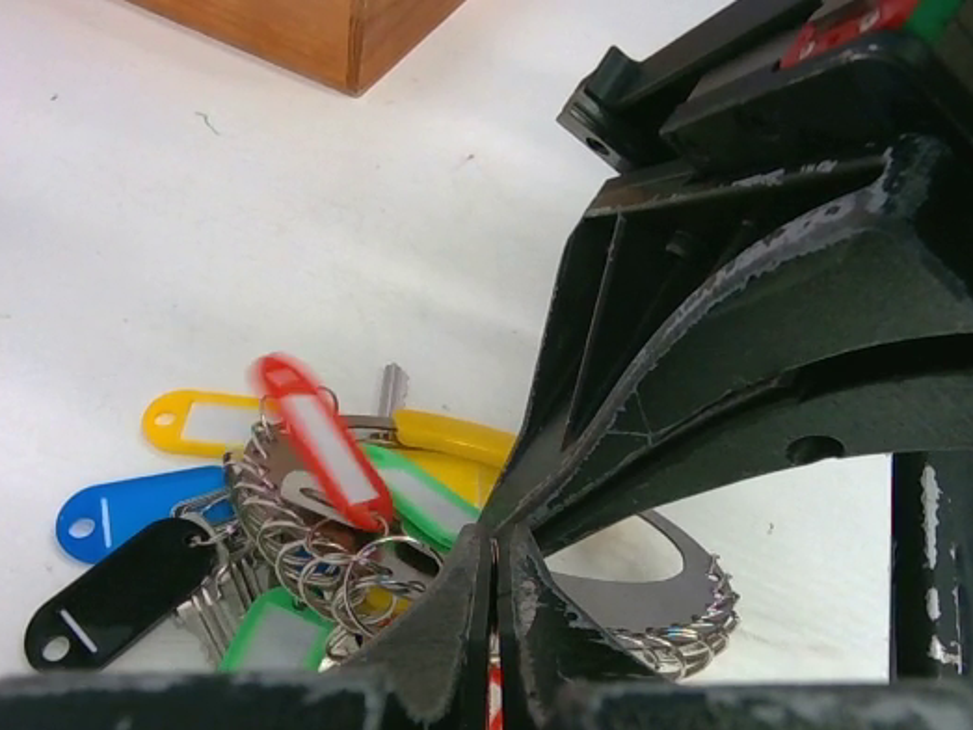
### From the camera's view, which way should the red-tagged key @ [317, 432] not be slid if it is meant to get closer to the blue tag @ [101, 516] sideways: right or left?
right

### If this photo were flipped vertically, which side of the blue tag @ [101, 516] would the small green-tagged key @ [428, 503] appear on, left or right?
right

### Sliding the red-tagged key @ [317, 432] straight sideways out of the frame, which way is the longer trip, right or left?
right

### To slide the black tag @ [131, 591] until it touches the small green-tagged key @ [428, 503], which way, right or left, must the black tag @ [131, 591] be pushed as seen in the image?
right

